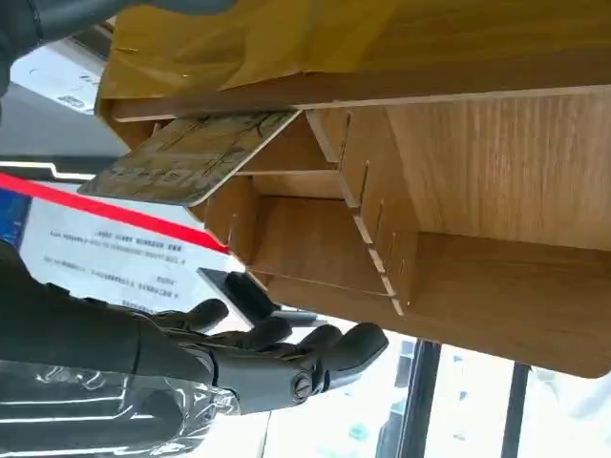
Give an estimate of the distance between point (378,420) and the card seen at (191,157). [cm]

Around 362.2 cm

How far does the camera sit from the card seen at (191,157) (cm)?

Around 11.7 cm

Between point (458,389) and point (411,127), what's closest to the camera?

Point (411,127)

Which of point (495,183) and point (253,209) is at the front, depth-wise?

Point (495,183)

